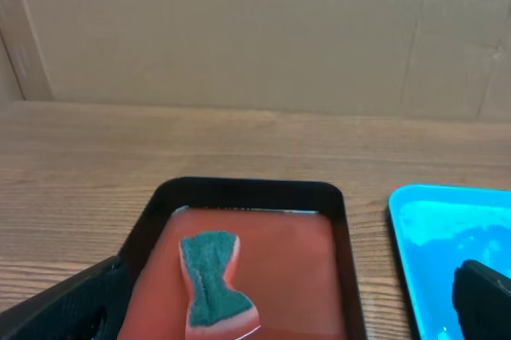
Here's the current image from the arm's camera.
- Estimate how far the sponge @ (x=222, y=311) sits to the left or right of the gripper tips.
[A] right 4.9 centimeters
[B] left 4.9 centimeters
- B
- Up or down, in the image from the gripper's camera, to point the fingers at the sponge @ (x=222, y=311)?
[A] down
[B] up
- A
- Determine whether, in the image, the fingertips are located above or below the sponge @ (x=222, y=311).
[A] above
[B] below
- A
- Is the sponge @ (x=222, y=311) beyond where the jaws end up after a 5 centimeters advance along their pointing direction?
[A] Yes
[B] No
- A
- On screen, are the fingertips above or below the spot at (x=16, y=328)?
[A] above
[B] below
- A
